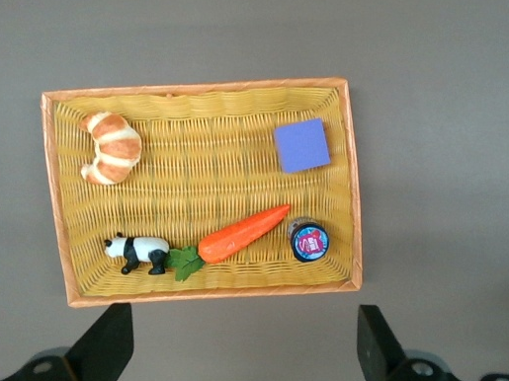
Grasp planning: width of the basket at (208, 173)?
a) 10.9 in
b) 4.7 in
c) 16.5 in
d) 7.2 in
a) 10.9 in
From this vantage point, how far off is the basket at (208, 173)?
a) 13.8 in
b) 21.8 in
b) 21.8 in
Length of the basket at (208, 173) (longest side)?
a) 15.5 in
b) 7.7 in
a) 15.5 in
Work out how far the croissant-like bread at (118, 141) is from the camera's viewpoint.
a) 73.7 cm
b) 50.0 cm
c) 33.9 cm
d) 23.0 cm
b) 50.0 cm
